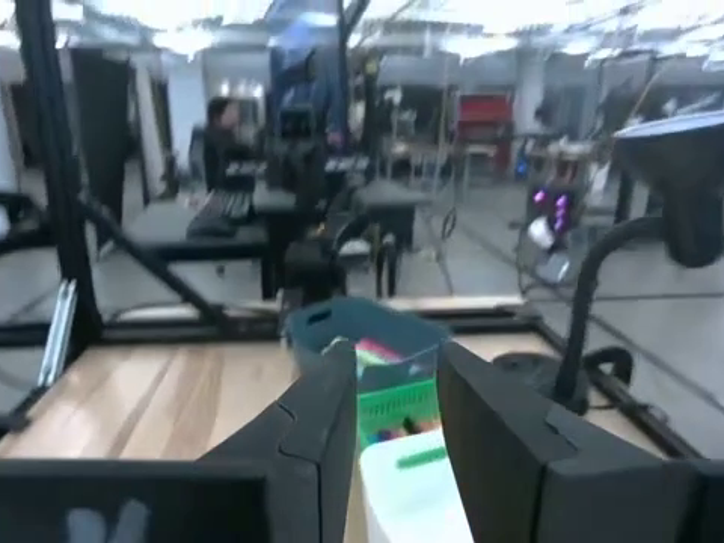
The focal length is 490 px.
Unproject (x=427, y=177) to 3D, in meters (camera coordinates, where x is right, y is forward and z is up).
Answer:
(0.607, 4.582, 0.877)

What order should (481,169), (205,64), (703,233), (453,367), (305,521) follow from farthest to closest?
(481,169) > (205,64) > (703,233) > (453,367) > (305,521)

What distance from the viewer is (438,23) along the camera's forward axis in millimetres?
4277

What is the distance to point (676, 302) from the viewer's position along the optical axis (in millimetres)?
3230

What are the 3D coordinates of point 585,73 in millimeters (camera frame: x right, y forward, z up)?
(1963, 4327, 1740)

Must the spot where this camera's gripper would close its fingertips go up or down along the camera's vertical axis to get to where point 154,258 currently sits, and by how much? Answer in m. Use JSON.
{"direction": "up", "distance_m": 0.038}

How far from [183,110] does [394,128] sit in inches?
71.58

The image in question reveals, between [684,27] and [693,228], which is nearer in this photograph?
[693,228]

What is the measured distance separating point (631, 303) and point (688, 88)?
240.3 cm

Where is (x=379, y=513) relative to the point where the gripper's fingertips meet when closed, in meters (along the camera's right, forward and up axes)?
(0.005, 0.255, -0.162)

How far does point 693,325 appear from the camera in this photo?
2.899 metres

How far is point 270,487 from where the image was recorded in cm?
3.7

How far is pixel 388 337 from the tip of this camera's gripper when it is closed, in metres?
0.594

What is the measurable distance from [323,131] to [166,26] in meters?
4.130

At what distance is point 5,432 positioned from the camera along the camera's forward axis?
531 mm

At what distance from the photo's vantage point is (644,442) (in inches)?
21.13

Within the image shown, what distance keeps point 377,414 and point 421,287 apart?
2818 millimetres

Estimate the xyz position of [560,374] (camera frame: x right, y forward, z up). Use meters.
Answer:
(0.238, 0.592, -0.124)

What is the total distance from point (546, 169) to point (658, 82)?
1167mm

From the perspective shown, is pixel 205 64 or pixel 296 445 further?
pixel 205 64

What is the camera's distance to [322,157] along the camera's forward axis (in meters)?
0.598

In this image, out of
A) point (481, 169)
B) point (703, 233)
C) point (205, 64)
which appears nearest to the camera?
point (703, 233)

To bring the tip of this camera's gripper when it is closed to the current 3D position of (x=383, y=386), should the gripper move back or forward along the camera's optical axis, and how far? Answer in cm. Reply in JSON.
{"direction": "forward", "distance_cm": 43.2}

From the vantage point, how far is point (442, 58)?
4346mm

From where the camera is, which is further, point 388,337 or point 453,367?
point 388,337

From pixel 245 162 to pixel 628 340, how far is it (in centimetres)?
268.5

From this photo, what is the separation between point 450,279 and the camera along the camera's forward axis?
138.40 inches
